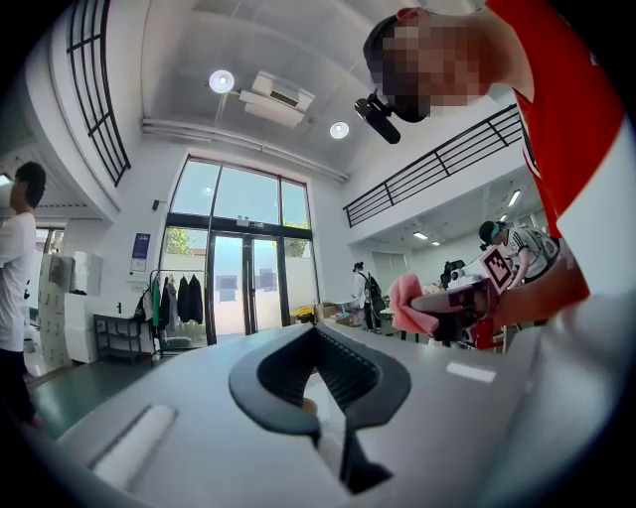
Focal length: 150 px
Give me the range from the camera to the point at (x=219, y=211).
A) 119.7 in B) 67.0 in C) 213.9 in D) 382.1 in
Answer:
A)
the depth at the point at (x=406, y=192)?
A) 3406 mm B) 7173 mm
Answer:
A)
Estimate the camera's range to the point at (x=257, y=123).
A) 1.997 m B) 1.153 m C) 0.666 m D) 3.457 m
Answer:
D)
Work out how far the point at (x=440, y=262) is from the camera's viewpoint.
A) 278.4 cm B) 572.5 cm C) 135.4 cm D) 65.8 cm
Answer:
B)
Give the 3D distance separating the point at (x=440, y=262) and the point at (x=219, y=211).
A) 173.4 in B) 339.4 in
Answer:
B)
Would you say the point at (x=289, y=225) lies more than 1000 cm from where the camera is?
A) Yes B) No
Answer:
B)
